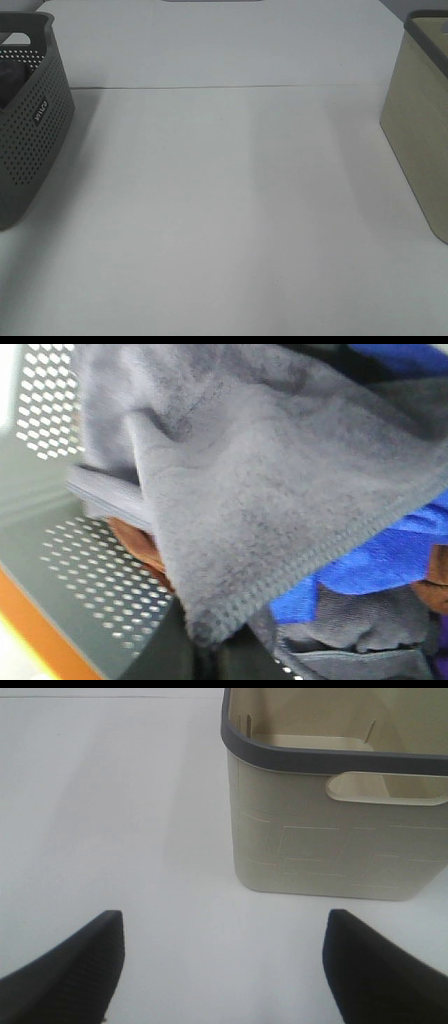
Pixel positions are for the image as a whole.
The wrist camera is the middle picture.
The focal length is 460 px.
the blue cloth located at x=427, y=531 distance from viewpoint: 27.8 centimetres
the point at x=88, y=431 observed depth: 30.2 centimetres
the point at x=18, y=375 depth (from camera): 32.1 centimetres
